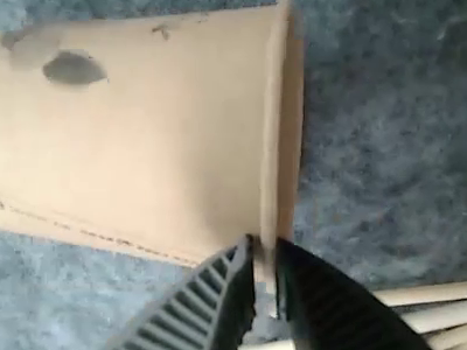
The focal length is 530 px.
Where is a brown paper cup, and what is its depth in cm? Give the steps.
Pixel: (124, 177)
Edges: (108, 21), (134, 253)
Size in pixels = sqrt((134 - 108)^2 + (253 - 21)^2) = 233 px
Real size: about 6.4 cm
Depth = focal length * real size / size in pixels = 530 * 6.4 / 233 = 14.6 cm
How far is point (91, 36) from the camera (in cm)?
14.0
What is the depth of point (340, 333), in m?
0.10
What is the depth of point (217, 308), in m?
0.10
